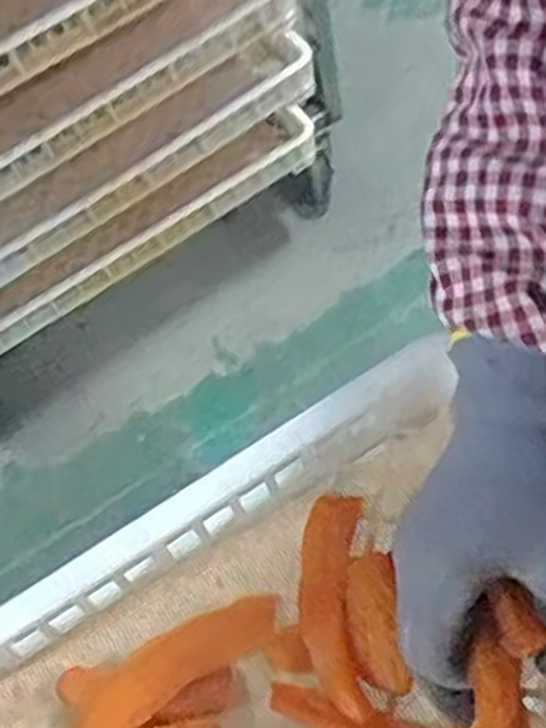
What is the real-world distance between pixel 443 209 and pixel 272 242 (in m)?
1.156

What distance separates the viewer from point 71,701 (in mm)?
439

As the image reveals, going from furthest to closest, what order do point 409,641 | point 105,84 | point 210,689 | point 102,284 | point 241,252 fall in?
point 241,252, point 102,284, point 105,84, point 210,689, point 409,641

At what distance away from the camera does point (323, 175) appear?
1.540 m

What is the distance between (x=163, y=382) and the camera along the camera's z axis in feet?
4.884

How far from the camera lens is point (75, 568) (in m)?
0.466

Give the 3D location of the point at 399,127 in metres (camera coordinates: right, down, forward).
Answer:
(0.213, -0.378, 1.573)

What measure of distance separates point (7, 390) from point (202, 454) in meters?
0.314

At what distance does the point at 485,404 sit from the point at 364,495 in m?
0.138

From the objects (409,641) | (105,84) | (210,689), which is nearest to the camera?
(409,641)

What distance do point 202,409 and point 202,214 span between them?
0.285m

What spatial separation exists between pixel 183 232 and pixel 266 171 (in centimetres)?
14.9

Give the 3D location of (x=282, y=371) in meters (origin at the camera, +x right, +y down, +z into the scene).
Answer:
(0.016, 0.015, 1.440)

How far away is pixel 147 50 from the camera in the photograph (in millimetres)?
1192

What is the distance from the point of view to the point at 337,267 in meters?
1.524

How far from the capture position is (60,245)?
1.271 metres

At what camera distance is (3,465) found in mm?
1427

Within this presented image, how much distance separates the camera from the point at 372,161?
5.106 ft

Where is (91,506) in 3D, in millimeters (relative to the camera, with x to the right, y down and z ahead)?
(-266, 214, 1360)

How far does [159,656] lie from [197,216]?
3.207ft

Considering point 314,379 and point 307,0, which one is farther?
point 314,379

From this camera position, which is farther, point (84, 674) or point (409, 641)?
point (84, 674)

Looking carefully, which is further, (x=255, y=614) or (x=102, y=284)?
(x=102, y=284)
